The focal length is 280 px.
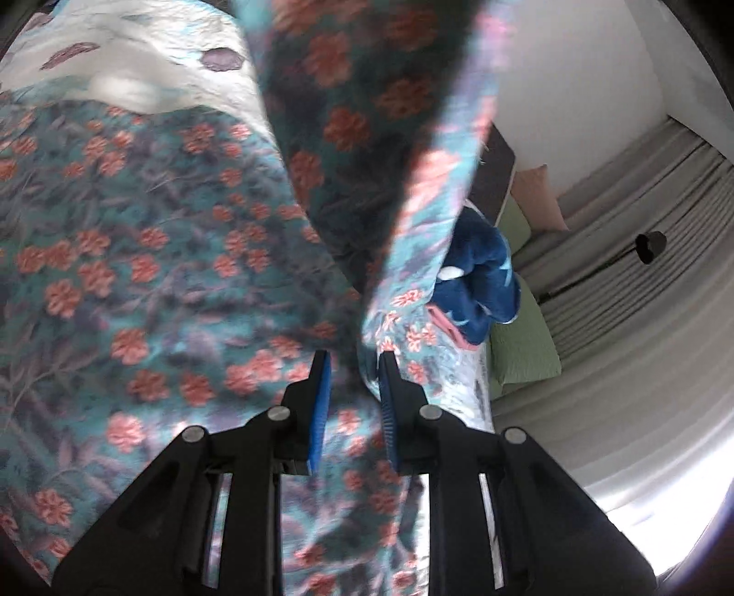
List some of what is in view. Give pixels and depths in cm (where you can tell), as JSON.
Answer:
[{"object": "white quilt", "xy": [138, 69]}, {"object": "teal floral garment", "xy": [152, 257], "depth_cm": 12.1}]

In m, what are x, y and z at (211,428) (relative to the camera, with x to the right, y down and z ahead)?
(-0.064, 0.061, 0.103)

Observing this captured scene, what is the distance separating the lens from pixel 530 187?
1.04m

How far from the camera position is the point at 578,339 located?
912 mm

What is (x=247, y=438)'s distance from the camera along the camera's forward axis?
62mm

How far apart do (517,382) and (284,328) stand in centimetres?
97.8

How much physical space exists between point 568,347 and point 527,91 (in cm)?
114.8

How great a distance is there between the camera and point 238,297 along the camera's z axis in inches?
6.05

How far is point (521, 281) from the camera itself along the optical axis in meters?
1.08

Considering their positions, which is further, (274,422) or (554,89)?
(554,89)

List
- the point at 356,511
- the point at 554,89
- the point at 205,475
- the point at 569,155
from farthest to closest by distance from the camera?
the point at 569,155 → the point at 554,89 → the point at 356,511 → the point at 205,475

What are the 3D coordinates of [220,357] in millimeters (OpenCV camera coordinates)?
(-66, 33, 126)

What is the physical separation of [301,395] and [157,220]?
13.3 centimetres

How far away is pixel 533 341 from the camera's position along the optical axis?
0.90 meters

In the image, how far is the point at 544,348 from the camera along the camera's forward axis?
87.5 centimetres

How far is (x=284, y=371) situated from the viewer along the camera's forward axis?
5.82 inches

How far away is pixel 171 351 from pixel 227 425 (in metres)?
0.04

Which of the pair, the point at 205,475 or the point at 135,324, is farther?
the point at 135,324
